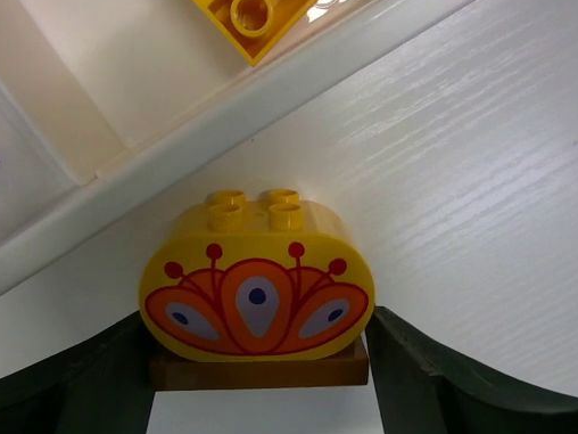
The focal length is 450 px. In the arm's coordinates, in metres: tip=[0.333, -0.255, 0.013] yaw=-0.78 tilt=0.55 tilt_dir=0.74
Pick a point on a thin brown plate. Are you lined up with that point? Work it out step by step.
Thin brown plate: at (256, 371)
Spot straight below the gripper: (264, 313)
Offset right in the picture ≈ -0.002 m
Offset up in the picture ≈ -0.005 m
Picture right, in the arm's axes = (cos(yaw), sin(yaw)) = (cos(-0.78), sin(-0.78)) = (0.711, -0.703)
Picture up, in the arm's axes = (-sin(yaw), cos(yaw)) = (0.703, 0.711)
Move = offset right · picture right + offset up · picture up = -0.002 · (0.711, -0.703) + (-0.005) · (0.703, 0.711) = (-0.005, -0.002) m
Target = tip + move = (0.333, -0.255) + (-0.005, -0.002) = (0.328, -0.257) m
Distance to move = √((-0.005)² + (-0.002)²) = 0.005 m
Lined up (within 0.02 m)? 0.005 < 0.02, so yes
